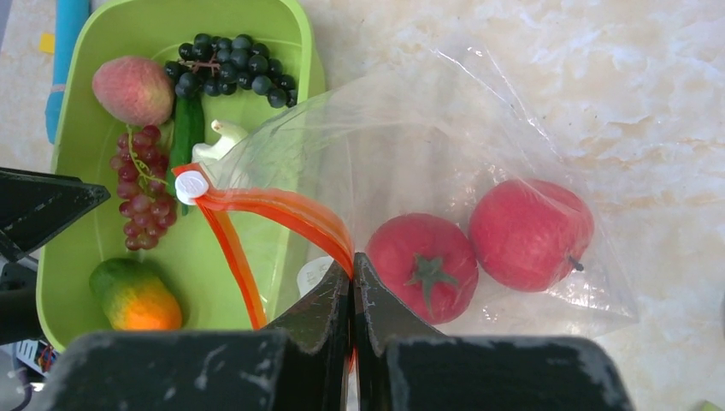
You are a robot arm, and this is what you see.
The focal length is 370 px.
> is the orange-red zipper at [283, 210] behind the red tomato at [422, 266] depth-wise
No.
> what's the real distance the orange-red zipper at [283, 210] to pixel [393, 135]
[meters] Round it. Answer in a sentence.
The estimated distance from pixel [393, 135] to the orange-red zipper at [283, 210] is 0.23m.
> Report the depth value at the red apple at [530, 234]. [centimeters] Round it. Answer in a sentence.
Looking through the camera, the red apple at [530, 234] is about 24cm away.
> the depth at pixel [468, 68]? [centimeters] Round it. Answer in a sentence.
Pixel [468, 68] sits 32cm from the camera.
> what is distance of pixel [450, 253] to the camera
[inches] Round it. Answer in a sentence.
From the lens, pixel [450, 253] is about 10in away.
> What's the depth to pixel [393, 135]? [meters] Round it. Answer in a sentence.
In camera coordinates, pixel [393, 135] has a depth of 0.34m.
